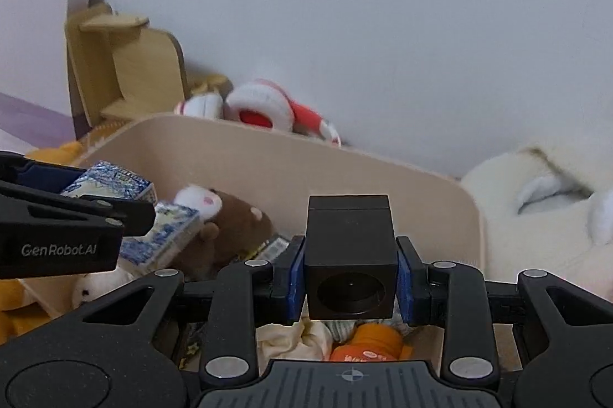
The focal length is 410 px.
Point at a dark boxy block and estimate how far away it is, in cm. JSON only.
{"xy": [351, 242], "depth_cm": 12.6}
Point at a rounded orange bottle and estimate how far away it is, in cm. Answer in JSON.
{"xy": [376, 341], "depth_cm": 26.4}
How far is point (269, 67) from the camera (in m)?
0.494
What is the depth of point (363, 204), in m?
0.143
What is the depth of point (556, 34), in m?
0.360
